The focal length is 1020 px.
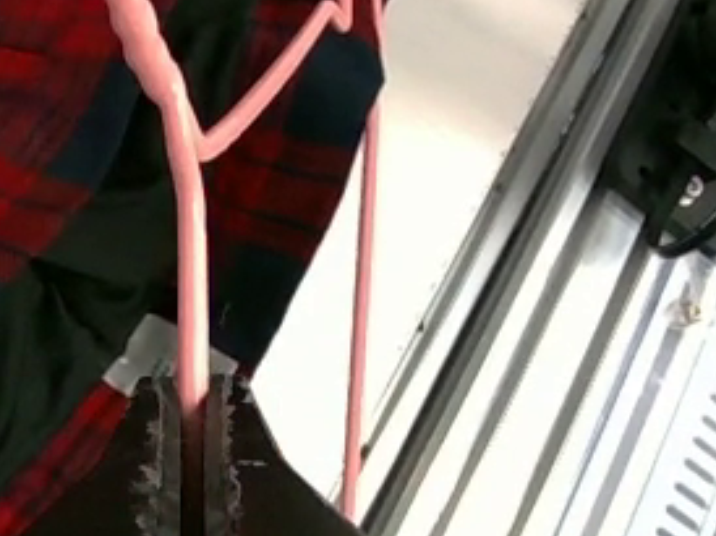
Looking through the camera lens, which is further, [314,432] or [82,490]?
[314,432]

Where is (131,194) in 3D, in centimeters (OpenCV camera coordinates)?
(-7.9, -2.6, 35.3)

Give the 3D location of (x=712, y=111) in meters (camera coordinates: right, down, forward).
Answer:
(0.160, -0.073, 0.508)

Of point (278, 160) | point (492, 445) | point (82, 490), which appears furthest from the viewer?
point (492, 445)

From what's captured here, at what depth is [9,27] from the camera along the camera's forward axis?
32.6 centimetres

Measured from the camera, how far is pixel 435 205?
0.448 meters

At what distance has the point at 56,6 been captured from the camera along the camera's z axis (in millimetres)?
324

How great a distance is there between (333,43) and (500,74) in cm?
15.4

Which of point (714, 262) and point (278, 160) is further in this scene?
point (714, 262)

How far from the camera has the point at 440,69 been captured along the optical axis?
0.464 metres

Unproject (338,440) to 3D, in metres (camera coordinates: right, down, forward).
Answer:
(-0.009, 0.065, 0.404)

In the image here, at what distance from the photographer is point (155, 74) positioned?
0.504ft

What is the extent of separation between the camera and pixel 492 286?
17.96 inches

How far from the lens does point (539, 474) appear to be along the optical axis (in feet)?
1.439

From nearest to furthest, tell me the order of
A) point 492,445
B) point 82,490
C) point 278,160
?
point 82,490, point 278,160, point 492,445

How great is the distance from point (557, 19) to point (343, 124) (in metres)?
0.198

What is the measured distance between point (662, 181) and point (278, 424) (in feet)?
0.706

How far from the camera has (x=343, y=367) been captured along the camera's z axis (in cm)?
41.1

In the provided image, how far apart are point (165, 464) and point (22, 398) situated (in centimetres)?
24.9

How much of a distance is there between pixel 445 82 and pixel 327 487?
18.4cm

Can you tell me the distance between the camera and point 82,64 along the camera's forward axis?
0.307 meters

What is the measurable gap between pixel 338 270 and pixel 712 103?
207mm
